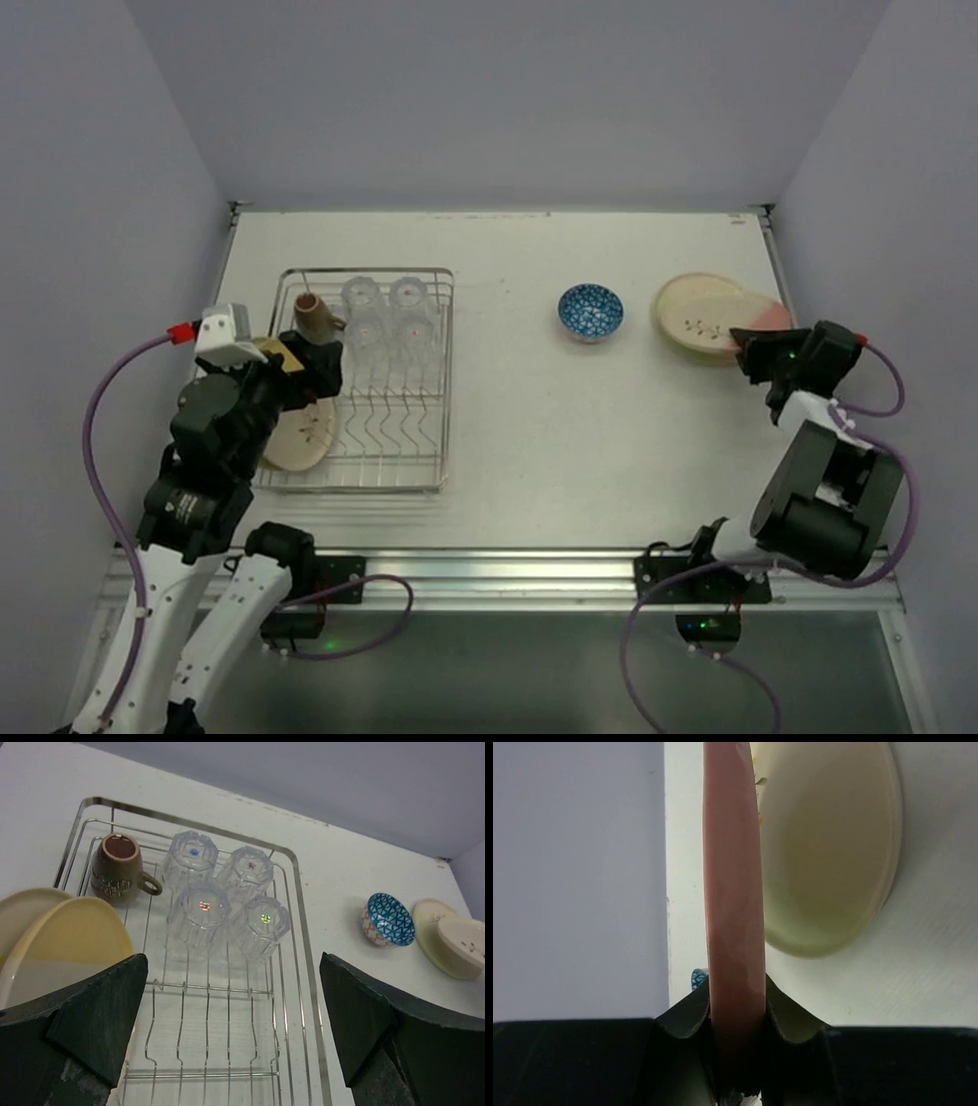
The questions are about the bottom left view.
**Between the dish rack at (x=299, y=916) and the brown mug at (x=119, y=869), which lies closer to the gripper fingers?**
brown mug

